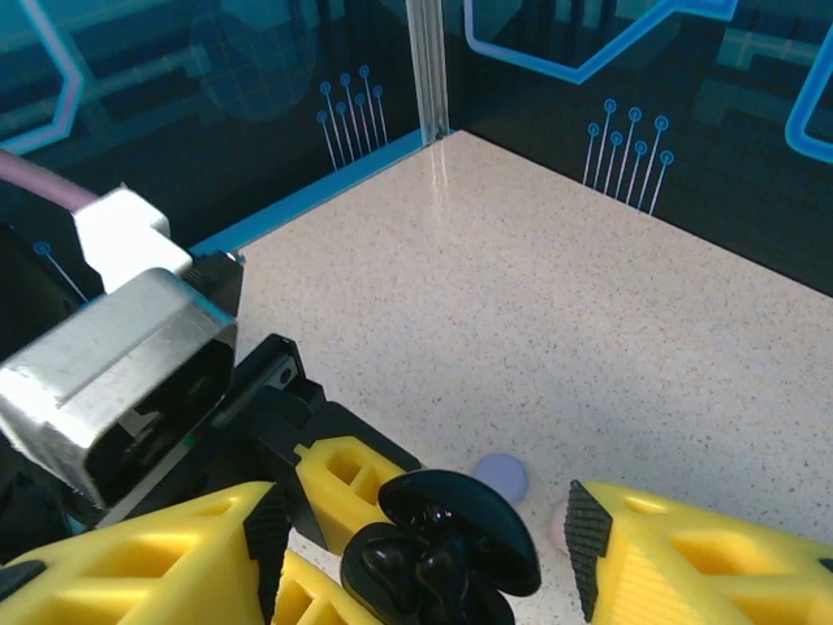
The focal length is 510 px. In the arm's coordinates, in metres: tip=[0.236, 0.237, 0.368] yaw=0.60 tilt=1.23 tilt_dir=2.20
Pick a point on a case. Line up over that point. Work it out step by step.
Case: pixel (443, 560)
Going straight down, the gripper lands at: (442, 580)
Error right in the image ≈ 0.001 m
Error up in the image ≈ 0.004 m
Image right, in the arm's axes = (cos(yaw), sin(yaw)) = (cos(0.60), sin(0.60)) = (0.825, 0.565)
Image up, in the arm's axes = (-sin(yaw), cos(yaw)) = (-0.565, 0.825)
Move = error right × image right + error up × image up = 0.001 × (0.825, 0.565) + 0.004 × (-0.565, 0.825) = (-0.001, 0.004) m
Goal = tip + move = (0.236, 0.237) + (-0.001, 0.004) = (0.235, 0.241) m
Distance to move = √((-0.001)² + 0.004²) = 0.004 m
Lined up before the move (within 0.02 m)? 0.004 < 0.02, so yes
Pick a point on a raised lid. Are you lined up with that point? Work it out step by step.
Raised lid: pixel (462, 514)
Going straight down, the gripper lands at: (442, 580)
Error right in the image ≈ 0.007 m
Error up in the image ≈ 0.015 m
Image right, in the arm's axes = (cos(yaw), sin(yaw)) = (cos(0.60), sin(0.60)) = (0.825, 0.565)
Image up, in the arm's axes = (-sin(yaw), cos(yaw)) = (-0.565, 0.825)
Move = error right × image right + error up × image up = 0.007 × (0.825, 0.565) + 0.015 × (-0.565, 0.825) = (-0.003, 0.016) m
Goal = tip + move = (0.236, 0.237) + (-0.003, 0.016) = (0.233, 0.253) m
Distance to move = √((-0.003)² + 0.016²) = 0.016 m
Lined up (within 0.02 m)? 0.016 < 0.02, so yes
